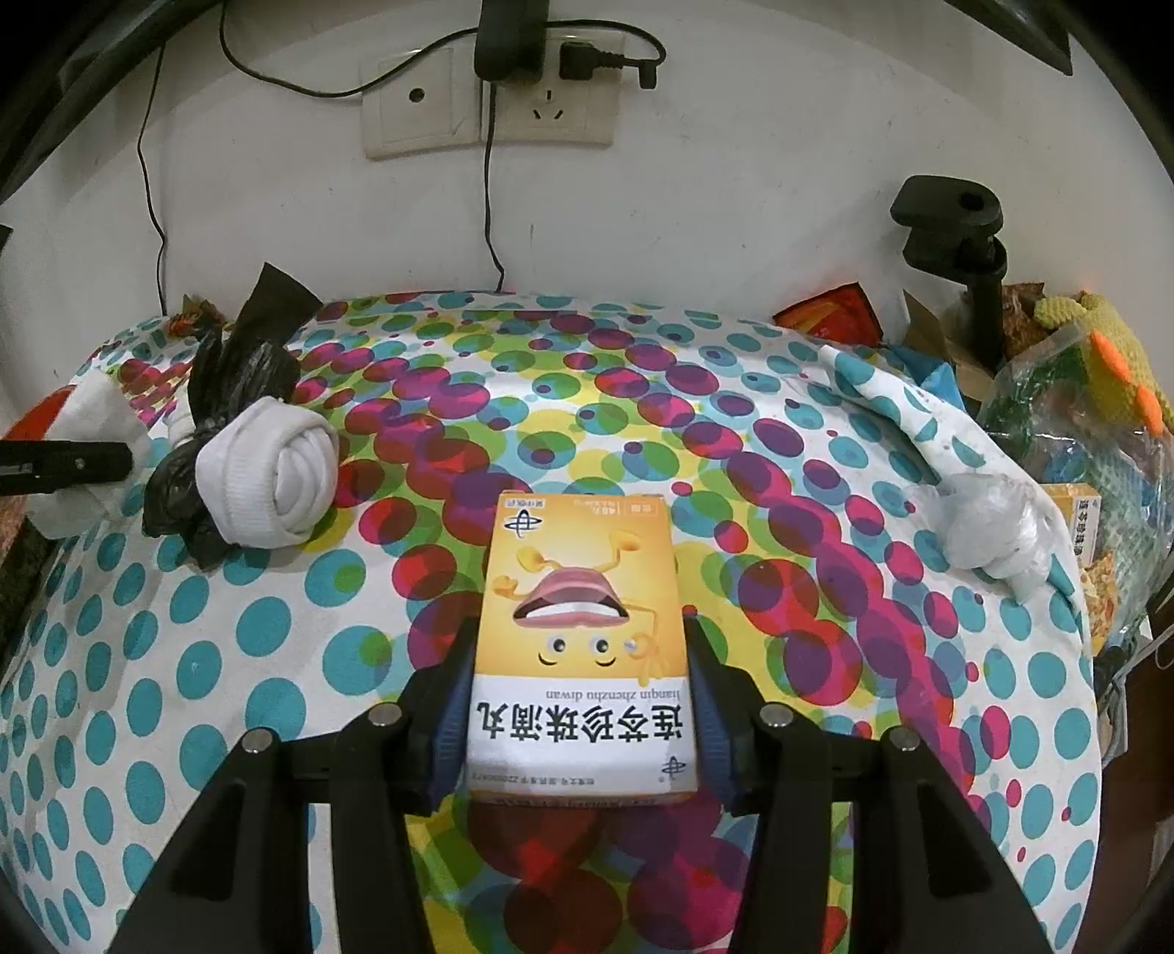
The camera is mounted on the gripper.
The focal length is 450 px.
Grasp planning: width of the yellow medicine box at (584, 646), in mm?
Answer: 50 millimeters.
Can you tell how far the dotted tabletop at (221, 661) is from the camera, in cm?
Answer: 11.6 centimeters.
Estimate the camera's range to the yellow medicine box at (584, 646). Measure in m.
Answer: 0.102 meters.
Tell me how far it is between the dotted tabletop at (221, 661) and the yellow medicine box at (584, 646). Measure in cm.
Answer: 13.1 centimeters.
